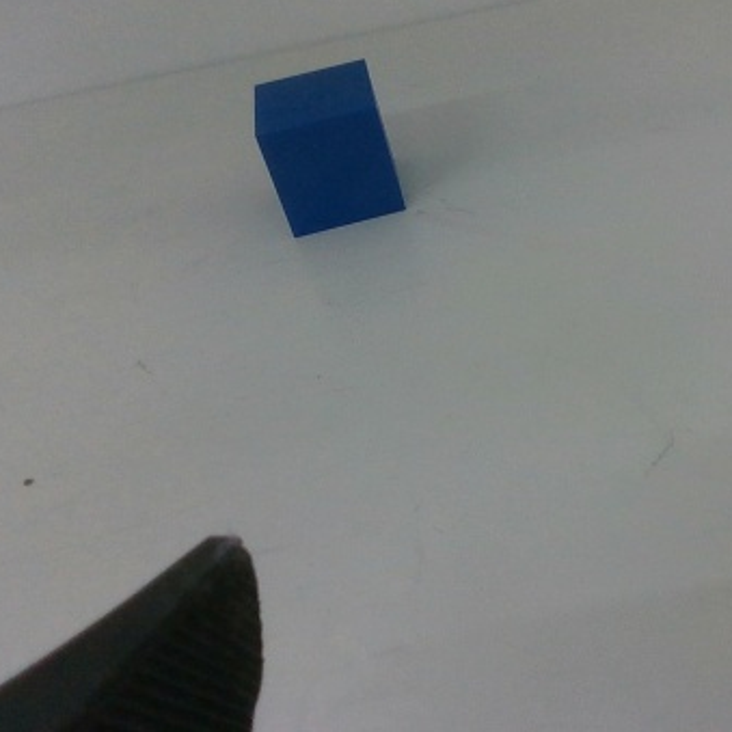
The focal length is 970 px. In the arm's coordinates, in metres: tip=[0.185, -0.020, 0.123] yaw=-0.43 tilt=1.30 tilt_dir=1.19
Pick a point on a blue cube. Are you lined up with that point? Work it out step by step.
Blue cube: pixel (327, 147)
Where the gripper would land if lowered vertically: below the picture
Error right in the picture ≈ -0.092 m
Error up in the picture ≈ 0.304 m
Picture right, in the arm's axes = (cos(yaw), sin(yaw)) = (cos(-0.43), sin(-0.43)) = (0.909, -0.417)
Picture up, in the arm's axes = (-sin(yaw), cos(yaw)) = (0.417, 0.909)
Move = error right · picture right + error up · picture up = -0.092 · (0.909, -0.417) + 0.304 · (0.417, 0.909) = (0.043, 0.315) m
Goal = tip + move = (0.185, -0.020) + (0.043, 0.315) = (0.228, 0.295) m
Length of the move = √(0.043² + 0.315²) = 0.318 m
Lined up (within 0.02 m)? 0.318 ≥ 0.02, so no
